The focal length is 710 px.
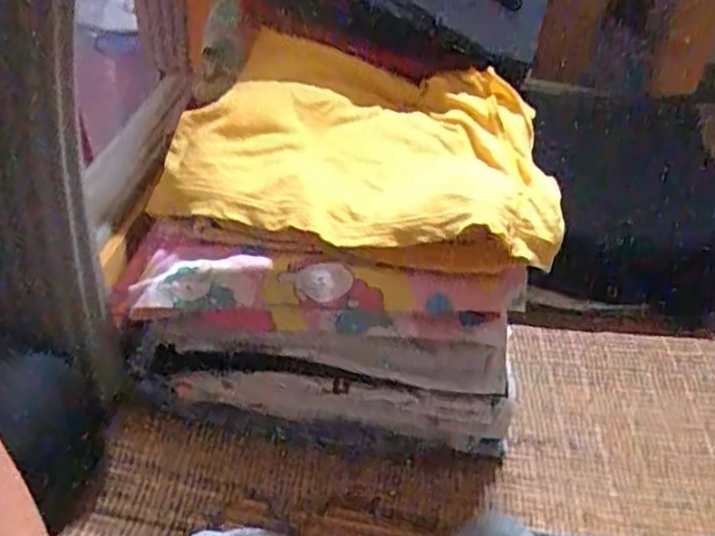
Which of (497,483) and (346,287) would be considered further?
(497,483)

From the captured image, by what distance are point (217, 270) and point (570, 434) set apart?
303mm

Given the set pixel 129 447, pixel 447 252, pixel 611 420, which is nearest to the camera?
pixel 447 252

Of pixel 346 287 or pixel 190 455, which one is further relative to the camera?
pixel 190 455

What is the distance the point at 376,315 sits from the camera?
44.6 cm

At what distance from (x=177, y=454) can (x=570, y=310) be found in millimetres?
370

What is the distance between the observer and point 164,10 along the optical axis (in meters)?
0.72

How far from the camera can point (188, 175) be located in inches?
17.75

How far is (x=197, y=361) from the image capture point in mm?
473

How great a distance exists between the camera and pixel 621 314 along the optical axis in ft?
2.12

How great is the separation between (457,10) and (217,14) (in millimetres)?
223

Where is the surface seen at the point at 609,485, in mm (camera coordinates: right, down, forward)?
(182, 158, 514)

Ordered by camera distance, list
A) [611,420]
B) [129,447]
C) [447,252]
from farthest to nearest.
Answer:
[611,420] > [129,447] > [447,252]

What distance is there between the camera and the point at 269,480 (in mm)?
489

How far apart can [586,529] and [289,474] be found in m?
0.21

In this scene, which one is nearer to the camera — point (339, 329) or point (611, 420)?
point (339, 329)

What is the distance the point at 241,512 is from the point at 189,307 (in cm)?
14.6

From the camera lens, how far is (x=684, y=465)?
21.00 inches

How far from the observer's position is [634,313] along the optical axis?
2.124 feet

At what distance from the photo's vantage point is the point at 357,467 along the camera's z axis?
1.675 feet

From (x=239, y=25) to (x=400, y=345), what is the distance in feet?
1.05

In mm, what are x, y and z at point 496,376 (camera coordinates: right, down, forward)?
(93, 72, 474)

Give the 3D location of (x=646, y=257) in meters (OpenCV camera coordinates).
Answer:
(0.250, -0.009, 0.612)
